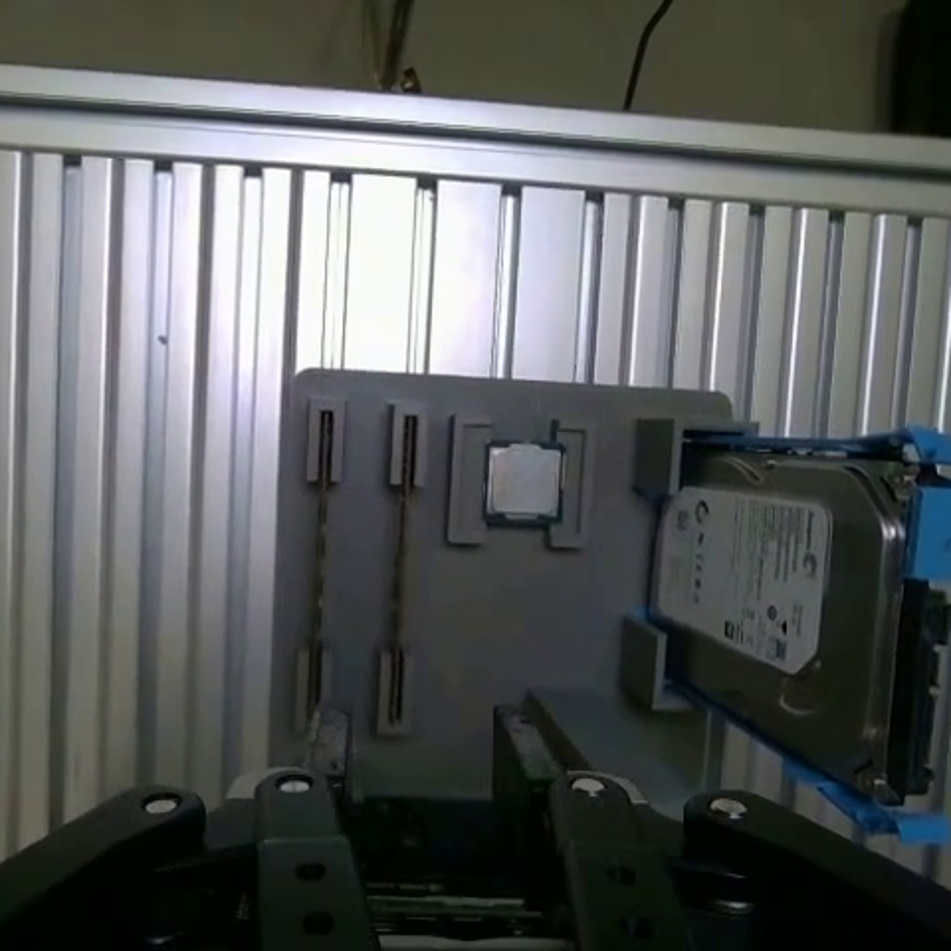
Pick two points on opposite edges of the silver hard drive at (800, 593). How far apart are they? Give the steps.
Physical span ~ 9.9 cm
Endpoints: (785, 749), (814, 457)
Apparent span = sqrt((814 - 785)**2 + (749 - 457)**2) = 293 px
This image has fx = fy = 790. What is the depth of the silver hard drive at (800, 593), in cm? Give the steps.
Distance from the camera = focal length * physical span / apparent span = 790 * 9.9 / 293 = 26.7 cm
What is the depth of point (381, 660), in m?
0.350
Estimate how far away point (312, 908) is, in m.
0.081
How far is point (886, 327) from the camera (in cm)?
37.6
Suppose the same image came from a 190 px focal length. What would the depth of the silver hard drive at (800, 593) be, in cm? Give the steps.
Distance from the camera = focal length * physical span / apparent span = 190 * 9.9 / 293 = 6.4 cm
